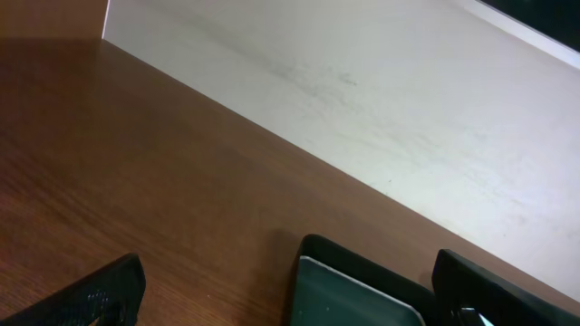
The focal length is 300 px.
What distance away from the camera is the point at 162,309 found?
0.242 meters

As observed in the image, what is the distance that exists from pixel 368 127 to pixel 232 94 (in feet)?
0.962

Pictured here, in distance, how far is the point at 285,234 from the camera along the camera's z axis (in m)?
0.387

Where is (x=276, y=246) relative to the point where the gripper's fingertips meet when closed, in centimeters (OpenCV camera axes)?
(-1.6, 6.9, 26.6)

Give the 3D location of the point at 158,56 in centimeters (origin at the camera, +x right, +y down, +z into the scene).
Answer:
(-28.7, -23.2, 63.4)

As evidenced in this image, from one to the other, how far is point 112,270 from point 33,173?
0.295 metres

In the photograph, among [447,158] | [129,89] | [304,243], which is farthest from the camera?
[447,158]

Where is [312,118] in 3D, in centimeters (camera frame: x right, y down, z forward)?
(4.5, -9.4, 61.2)

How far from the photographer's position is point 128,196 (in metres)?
0.319

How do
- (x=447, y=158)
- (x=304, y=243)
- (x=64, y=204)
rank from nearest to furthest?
(x=64, y=204) < (x=304, y=243) < (x=447, y=158)

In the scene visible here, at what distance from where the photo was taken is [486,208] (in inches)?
23.79

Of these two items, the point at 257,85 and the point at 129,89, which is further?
the point at 257,85

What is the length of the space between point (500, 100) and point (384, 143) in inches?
8.45

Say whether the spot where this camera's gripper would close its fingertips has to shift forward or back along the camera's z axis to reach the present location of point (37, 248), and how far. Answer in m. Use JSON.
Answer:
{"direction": "forward", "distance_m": 0.140}

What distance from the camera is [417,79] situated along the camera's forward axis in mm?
543

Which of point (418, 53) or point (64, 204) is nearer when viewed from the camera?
point (64, 204)

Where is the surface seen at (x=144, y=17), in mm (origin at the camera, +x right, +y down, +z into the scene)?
(-306, -305, 610)

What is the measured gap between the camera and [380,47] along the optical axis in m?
0.537

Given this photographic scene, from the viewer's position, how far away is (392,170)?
0.618 meters

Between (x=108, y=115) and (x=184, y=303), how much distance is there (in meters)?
0.307

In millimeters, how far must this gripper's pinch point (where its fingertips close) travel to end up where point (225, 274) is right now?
225

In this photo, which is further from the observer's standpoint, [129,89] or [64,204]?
[129,89]

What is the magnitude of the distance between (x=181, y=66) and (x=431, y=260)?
0.621 m

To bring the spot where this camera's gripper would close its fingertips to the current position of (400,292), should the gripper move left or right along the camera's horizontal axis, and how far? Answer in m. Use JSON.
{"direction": "right", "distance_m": 0.134}

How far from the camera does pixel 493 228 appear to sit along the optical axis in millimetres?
616

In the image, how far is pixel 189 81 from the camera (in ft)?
2.099

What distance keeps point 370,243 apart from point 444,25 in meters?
0.391
